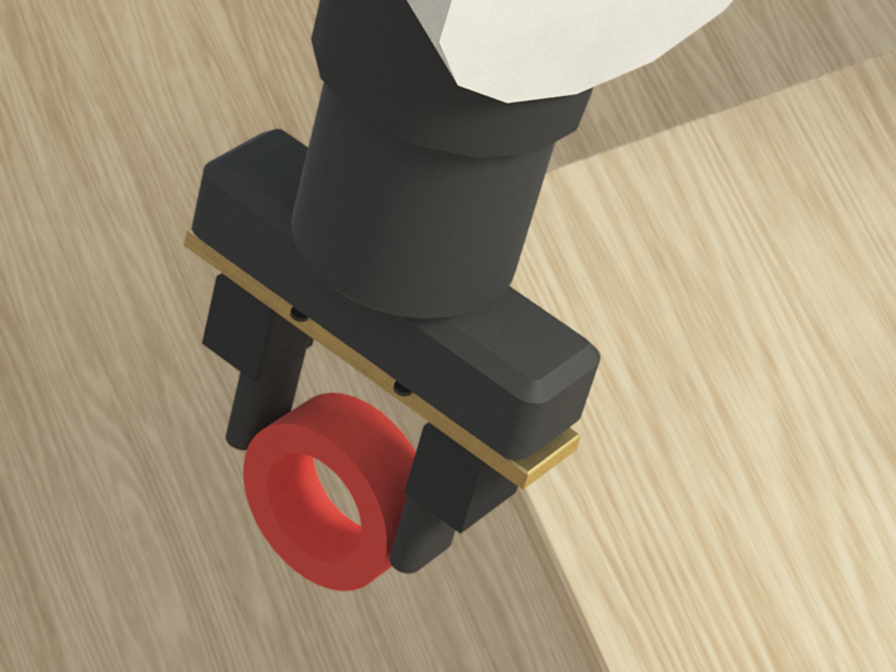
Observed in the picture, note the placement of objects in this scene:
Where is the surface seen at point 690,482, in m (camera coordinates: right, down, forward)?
(0.090, 0.054, 1.050)

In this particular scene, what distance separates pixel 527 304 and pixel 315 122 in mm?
69

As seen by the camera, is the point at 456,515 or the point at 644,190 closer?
the point at 456,515

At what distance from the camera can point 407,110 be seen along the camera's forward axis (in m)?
0.624

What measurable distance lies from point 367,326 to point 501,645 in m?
1.212

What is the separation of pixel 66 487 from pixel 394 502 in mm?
1240

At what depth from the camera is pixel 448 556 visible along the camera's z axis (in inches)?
75.16

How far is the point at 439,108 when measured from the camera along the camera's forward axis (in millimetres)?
622

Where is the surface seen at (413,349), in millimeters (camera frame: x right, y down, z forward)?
(-8, 3, 679)

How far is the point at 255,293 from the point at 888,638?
1.276 ft

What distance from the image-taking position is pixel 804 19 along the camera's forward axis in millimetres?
2113

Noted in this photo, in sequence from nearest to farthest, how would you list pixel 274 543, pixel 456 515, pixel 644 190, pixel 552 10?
pixel 552 10, pixel 456 515, pixel 274 543, pixel 644 190

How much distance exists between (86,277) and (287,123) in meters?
0.190

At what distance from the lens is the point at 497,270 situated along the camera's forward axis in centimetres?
66.9

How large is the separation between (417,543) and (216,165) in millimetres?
108

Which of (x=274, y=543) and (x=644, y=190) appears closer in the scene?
(x=274, y=543)

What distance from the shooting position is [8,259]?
2.023 m

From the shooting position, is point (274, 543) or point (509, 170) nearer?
point (509, 170)

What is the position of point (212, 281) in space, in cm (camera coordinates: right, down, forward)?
(-16.7, -3.9, 201.3)

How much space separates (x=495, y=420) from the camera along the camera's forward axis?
671 mm

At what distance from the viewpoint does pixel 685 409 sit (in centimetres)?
106.5

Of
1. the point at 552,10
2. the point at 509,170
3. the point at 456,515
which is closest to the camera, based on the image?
the point at 552,10

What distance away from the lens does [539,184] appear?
66.2cm
